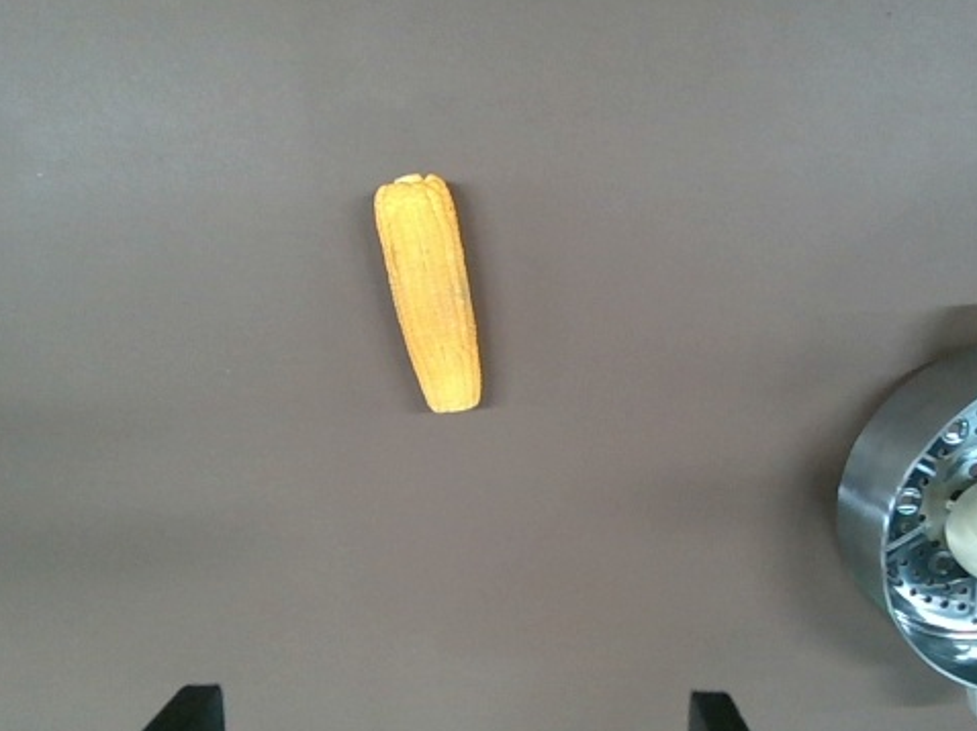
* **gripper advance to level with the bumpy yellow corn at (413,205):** 13.5 inches
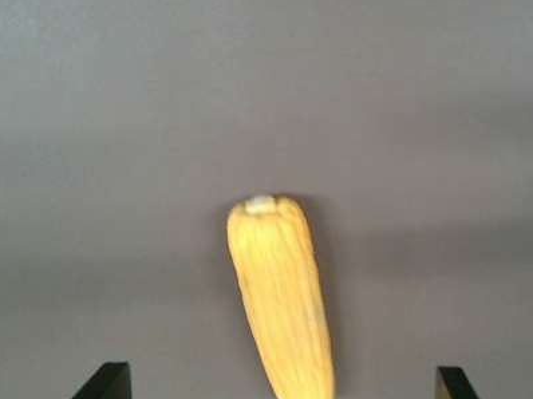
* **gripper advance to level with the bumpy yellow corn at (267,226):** 5.8 inches
